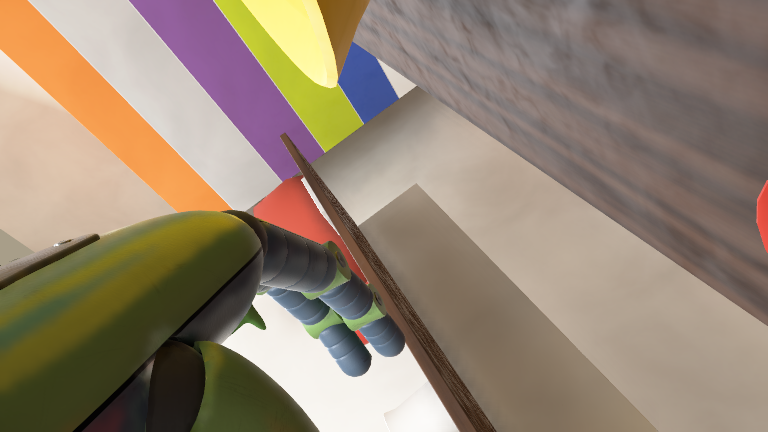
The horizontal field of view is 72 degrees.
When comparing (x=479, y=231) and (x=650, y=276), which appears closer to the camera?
(x=650, y=276)

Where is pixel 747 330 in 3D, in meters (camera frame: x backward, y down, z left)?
(-1.533, 0.334, -1.061)

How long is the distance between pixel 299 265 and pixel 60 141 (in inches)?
123.98

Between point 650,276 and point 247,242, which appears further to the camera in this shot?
point 650,276

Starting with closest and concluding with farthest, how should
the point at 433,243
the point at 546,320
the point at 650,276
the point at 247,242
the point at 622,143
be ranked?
the point at 247,242, the point at 622,143, the point at 546,320, the point at 433,243, the point at 650,276

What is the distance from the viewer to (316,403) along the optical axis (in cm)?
133.8

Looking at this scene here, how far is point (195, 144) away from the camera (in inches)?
92.69

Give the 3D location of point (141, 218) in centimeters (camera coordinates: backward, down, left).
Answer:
(-315.9, 1.5, 145.8)

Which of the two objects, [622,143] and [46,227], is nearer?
[622,143]

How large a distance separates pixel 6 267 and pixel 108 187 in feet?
10.794

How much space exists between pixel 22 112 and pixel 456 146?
2.207 meters

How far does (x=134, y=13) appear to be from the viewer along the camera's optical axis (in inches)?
79.30

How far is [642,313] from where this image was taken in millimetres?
1711

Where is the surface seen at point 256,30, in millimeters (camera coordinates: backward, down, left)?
(-2215, -782, 537)

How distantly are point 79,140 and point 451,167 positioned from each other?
1983 millimetres

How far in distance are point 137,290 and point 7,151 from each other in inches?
128.46

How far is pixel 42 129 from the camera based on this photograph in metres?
2.718

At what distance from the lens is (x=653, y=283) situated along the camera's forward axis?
1.760 m

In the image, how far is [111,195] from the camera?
3022 millimetres

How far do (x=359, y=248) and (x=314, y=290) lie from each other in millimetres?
827

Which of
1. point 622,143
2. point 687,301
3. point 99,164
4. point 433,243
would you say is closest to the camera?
point 622,143

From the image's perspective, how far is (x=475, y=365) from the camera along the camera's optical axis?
47.22 inches

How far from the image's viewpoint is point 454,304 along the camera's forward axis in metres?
1.339
